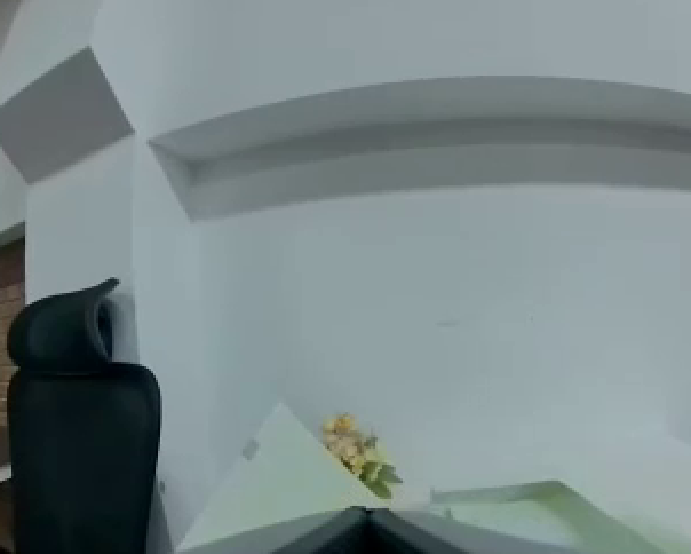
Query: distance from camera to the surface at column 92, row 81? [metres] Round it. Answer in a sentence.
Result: The range from the camera to the surface at column 92, row 81 is 0.57 m.
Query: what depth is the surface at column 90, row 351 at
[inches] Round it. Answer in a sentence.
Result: The surface at column 90, row 351 has a depth from the camera of 18 in.
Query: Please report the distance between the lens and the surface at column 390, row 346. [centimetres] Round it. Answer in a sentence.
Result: The z-distance from the camera to the surface at column 390, row 346 is 69 cm.
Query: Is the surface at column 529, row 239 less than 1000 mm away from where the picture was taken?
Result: Yes
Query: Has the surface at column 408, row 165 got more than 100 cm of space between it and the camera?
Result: No
